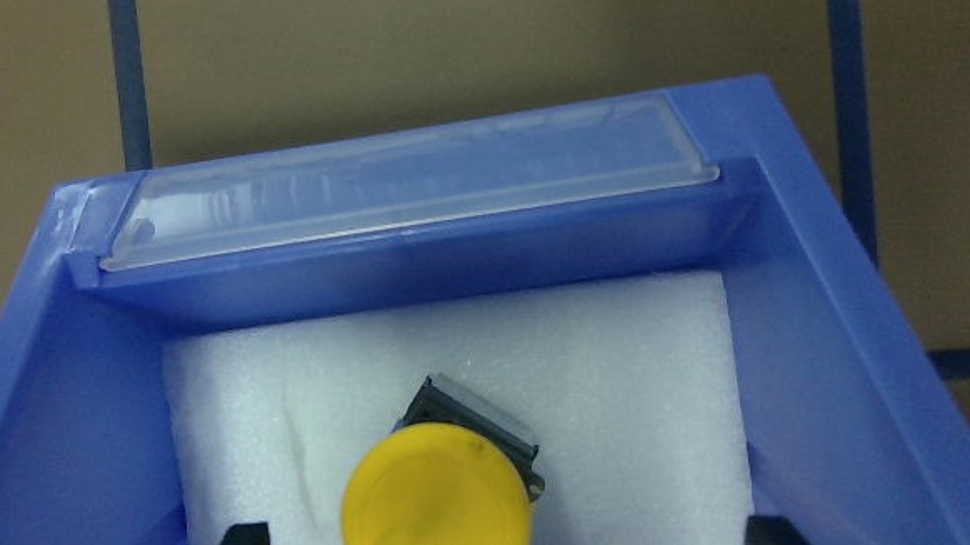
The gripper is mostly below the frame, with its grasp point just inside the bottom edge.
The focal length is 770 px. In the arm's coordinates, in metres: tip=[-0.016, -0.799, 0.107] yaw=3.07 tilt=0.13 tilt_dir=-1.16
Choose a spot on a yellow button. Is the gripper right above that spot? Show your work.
Yellow button: at (434, 512)
Going straight down, the gripper lands at: (501, 538)
Error right in the image ≈ -0.013 m
Error up in the image ≈ 0.008 m
Image right, in the arm's axes = (cos(yaw), sin(yaw)) = (cos(3.07), sin(3.07)) = (-0.997, 0.072)
Image up, in the arm's axes = (-sin(yaw), cos(yaw)) = (-0.072, -0.997)
Move = error right × image right + error up × image up = -0.013 × (-0.997, 0.072) + 0.008 × (-0.072, -0.997) = (0.012, -0.009) m
Target = tip + move = (-0.016, -0.799) + (0.012, -0.009) = (-0.004, -0.808) m
Length of the move = √(0.012² + (-0.009)²) = 0.015 m
Lined up (within 0.02 m)? 0.015 < 0.02, so yes
